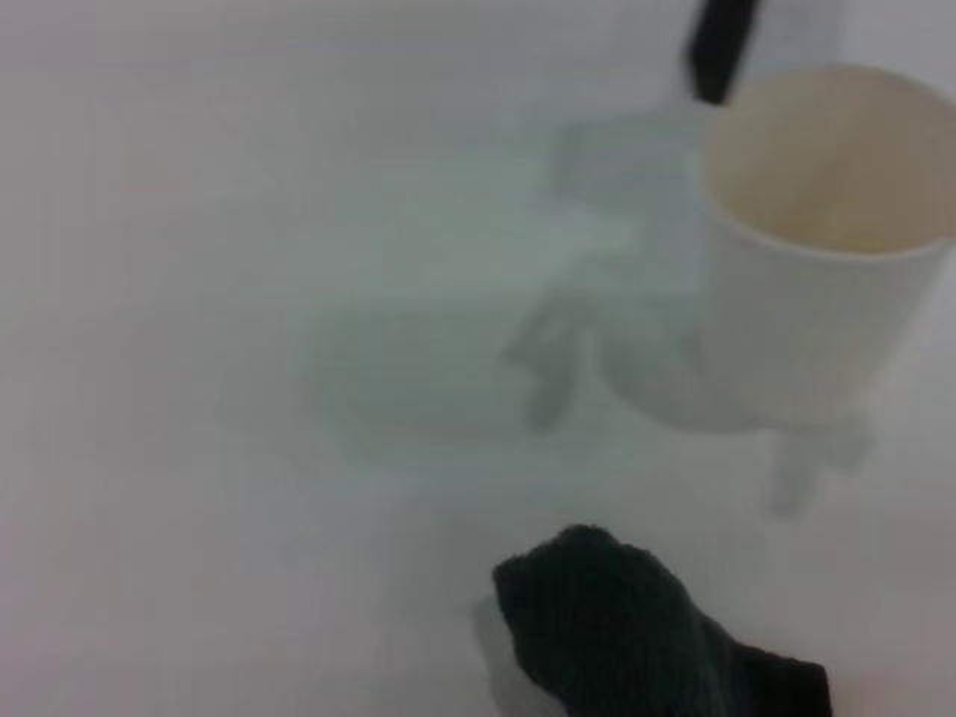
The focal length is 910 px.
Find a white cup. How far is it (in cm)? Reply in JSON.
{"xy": [828, 171], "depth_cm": 25.5}
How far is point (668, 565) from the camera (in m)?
0.246
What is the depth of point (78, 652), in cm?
24.7
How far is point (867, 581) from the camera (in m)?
0.238
